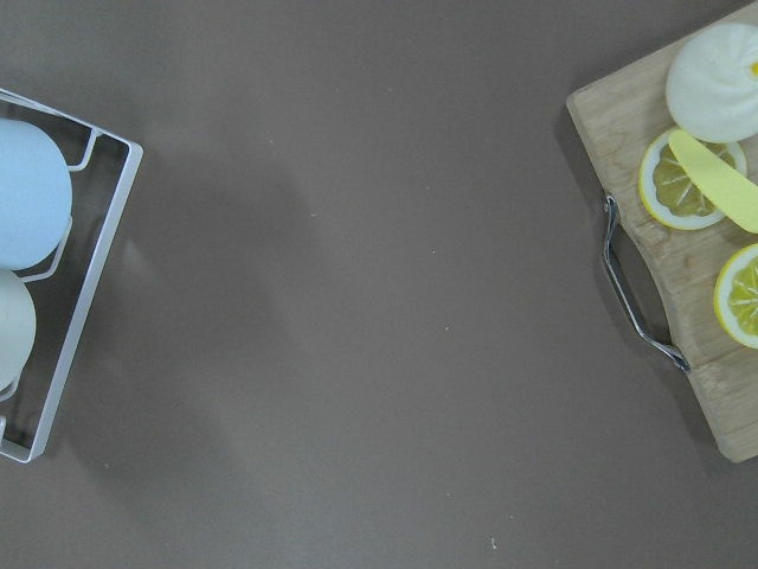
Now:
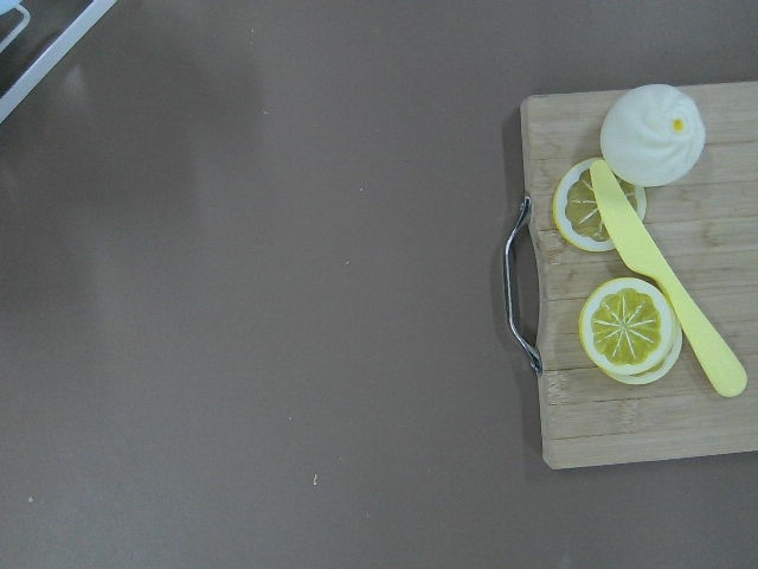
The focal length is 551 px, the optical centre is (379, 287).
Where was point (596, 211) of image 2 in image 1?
[691, 185]
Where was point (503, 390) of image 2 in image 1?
[653, 397]
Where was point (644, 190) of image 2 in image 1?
[739, 144]
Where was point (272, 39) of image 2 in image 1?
[293, 141]
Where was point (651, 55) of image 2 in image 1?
out of view
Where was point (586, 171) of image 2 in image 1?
[665, 147]
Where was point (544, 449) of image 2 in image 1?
[719, 445]
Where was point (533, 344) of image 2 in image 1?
[670, 343]
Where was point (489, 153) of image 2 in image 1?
[551, 165]
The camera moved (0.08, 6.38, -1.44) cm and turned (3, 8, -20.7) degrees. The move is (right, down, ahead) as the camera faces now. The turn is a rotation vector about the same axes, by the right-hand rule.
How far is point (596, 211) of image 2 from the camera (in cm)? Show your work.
Match in image 1: (691, 185)
Lens distortion: small
With the camera's turn undone = (691, 185) rotated by (-3, -8, 20.7) degrees = (606, 315)
Disparity in y = 315 − 211 = 104 px
Pixels from centre = 315 − 287 = 28 px
Depth = (focal length × move down − pixels from centre × move ahead) ÷ disparity = (551 × 6.38 − 28 × (-1.44)) ÷ 104 = (3515.38 − (-40.32)) ÷ 104 = 3555.7 ÷ 104 = 34.2 cm
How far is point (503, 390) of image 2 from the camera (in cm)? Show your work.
Match in image 1: (653, 397)
Lens distortion: small
With the camera's turn undone = (653, 397) rotated by (-3, -8, 20.7) degrees = (509, 494)
Disparity in y = 494 − 390 = 104 px
Pixels from centre = 494 − 287 = 207 px
Depth = (focal length × move down − pixels from centre × move ahead) ÷ disparity = (551 × 6.38 − 207 × (-1.44)) ÷ 104 = (3515.38 − (-298.08)) ÷ 104 = 3813.46 ÷ 104 = 36.7 cm
